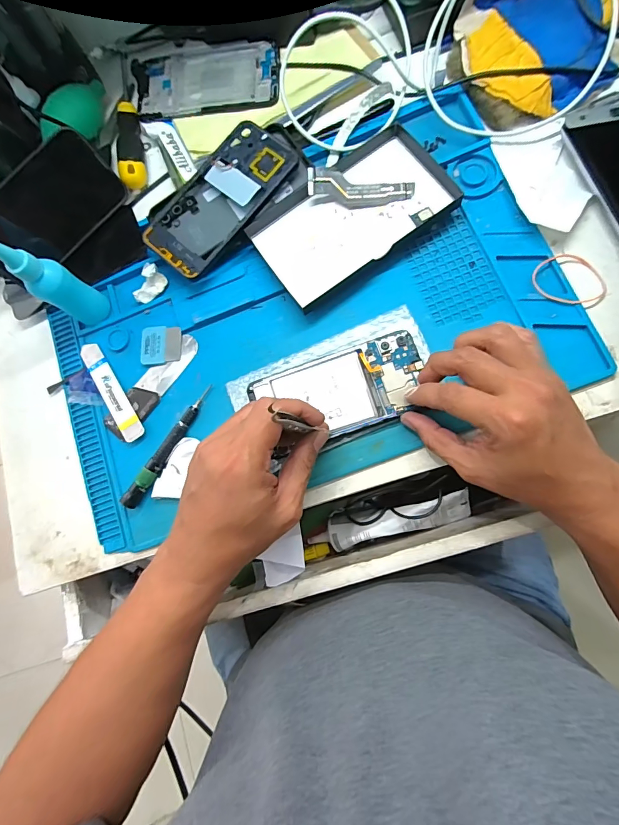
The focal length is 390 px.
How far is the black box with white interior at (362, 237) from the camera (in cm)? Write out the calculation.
Edge pixels: (272, 271), (433, 158)
Actual size across the view ~ 18.6 cm
Size in pixels = sqrt((433 - 272)**2 + (271 - 158)**2) = 197 px
Distance from the camera = focal length * actual size / size in pixels = 390 * 18.6 / 197 = 36.8 cm
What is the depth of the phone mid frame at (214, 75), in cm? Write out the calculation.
Edge pixels: (133, 91), (278, 72)
Actual size across the view ~ 15.7 cm
Size in pixels = sqrt((278 - 133)**2 + (91 - 72)**2) = 146 px
Distance from the camera = focal length * actual size / size in pixels = 390 * 15.7 / 146 = 41.9 cm
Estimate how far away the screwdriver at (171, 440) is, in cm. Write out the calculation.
Edge pixels: (211, 387), (125, 508)
Actual size across the view ~ 13.7 cm
Size in pixels = sqrt((211 - 125)**2 + (508 - 387)**2) = 148 px
Distance from the camera = focal length * actual size / size in pixels = 390 * 13.7 / 148 = 36.1 cm
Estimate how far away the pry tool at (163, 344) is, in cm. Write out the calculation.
Edge pixels: (140, 346), (181, 346)
Actual size across the view ~ 4.1 cm
Size in pixels = 181 - 140 = 41 px
Distance from the camera = focal length * actual size / size in pixels = 390 * 4.1 / 41 = 39.0 cm
